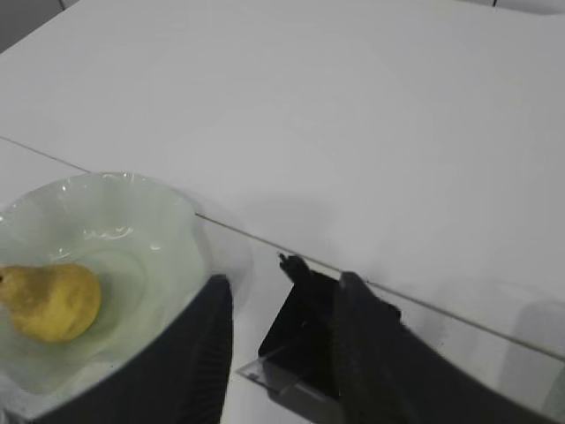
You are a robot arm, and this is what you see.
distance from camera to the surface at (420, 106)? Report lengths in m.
Approximately 0.577 m.
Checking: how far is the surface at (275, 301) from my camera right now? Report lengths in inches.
About 16.2 in.
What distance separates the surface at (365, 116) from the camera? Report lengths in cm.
Roughly 57.1 cm from the viewpoint.
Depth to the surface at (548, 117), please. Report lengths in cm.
55.0 cm, roughly.
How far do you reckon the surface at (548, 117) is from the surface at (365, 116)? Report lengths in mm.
226 mm
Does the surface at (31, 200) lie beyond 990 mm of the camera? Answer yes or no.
no
